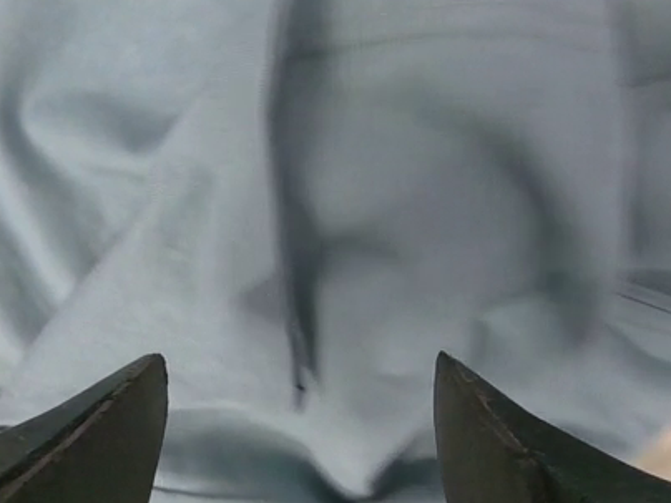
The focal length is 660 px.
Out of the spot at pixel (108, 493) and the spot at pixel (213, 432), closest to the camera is the spot at pixel (108, 493).
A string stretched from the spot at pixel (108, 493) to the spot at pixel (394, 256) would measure 10 centimeters.
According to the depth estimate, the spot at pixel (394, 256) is 18 centimeters from the camera.
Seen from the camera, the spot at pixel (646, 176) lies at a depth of 17 centimeters.
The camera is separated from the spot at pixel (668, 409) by 19 centimeters.
